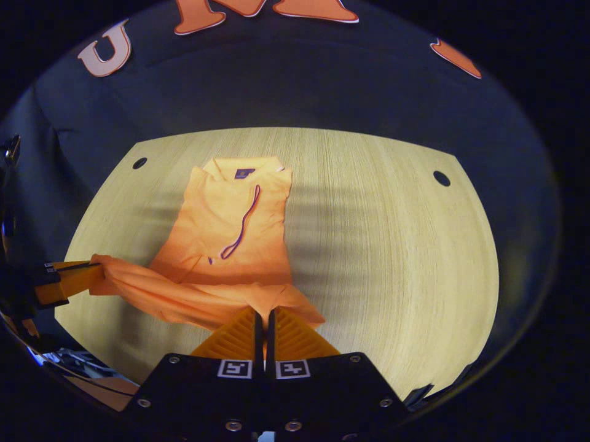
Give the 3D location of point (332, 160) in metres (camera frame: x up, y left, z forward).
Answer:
(0.151, -0.088, 0.414)

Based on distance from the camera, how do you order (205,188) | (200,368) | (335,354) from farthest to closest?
(205,188)
(335,354)
(200,368)

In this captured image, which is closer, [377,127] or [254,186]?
[254,186]

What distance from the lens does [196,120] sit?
460mm

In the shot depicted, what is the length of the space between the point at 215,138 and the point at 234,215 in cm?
32.7

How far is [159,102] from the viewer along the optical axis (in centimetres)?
36.2

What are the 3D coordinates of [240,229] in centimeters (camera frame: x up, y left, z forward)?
(-1.5, 8.6, 30.3)

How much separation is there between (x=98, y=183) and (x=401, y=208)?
975 mm

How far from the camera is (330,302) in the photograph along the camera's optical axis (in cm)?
24.7

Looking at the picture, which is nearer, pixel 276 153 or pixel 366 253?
pixel 366 253

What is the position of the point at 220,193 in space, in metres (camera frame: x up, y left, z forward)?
(0.060, 0.140, 0.351)

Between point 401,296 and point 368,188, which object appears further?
point 368,188

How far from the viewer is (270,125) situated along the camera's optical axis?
0.49 metres

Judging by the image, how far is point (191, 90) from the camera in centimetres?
34.5

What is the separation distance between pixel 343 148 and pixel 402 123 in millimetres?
200

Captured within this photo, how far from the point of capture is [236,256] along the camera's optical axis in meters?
0.28

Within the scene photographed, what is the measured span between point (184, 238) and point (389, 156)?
1.616 feet

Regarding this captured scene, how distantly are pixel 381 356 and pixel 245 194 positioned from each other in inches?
15.09

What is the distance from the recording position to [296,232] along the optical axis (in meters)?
0.31

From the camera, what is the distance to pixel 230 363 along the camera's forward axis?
6.0 centimetres

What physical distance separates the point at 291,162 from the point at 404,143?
344 millimetres

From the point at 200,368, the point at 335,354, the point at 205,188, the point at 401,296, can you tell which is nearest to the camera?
the point at 200,368

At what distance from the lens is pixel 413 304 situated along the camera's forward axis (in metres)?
0.24
